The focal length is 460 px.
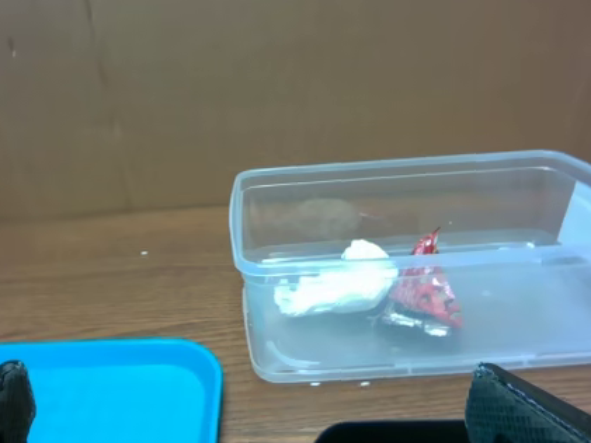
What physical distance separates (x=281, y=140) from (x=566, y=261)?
1.234 feet

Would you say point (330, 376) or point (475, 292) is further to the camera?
point (330, 376)

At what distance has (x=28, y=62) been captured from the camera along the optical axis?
1.701ft

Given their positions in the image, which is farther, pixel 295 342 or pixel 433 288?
pixel 295 342

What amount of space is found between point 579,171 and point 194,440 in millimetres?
397

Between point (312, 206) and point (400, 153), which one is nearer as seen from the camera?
point (312, 206)

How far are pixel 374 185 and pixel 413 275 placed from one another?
182 mm

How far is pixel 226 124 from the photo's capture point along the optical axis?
58.3cm

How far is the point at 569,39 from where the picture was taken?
583 millimetres

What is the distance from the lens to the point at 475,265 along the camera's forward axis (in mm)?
294

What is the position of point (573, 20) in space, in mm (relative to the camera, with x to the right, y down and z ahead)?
(328, -240, 573)

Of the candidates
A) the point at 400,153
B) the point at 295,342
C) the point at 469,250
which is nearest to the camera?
the point at 295,342

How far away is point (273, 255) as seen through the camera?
0.490 m

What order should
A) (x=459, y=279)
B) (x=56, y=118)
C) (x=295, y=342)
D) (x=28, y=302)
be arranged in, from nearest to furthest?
(x=459, y=279)
(x=295, y=342)
(x=28, y=302)
(x=56, y=118)

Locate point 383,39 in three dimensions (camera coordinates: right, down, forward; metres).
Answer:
(0.104, -0.218, 0.557)

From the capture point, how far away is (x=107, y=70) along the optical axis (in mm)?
534

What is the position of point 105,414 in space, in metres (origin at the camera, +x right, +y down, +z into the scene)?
(-0.134, 0.137, 0.309)

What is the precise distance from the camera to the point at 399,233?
0.503m

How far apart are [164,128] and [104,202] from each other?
0.142 m

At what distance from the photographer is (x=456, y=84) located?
592 millimetres

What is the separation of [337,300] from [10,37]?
1.628 ft

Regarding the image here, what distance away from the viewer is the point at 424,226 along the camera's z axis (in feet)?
1.642

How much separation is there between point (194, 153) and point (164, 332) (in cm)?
27.9
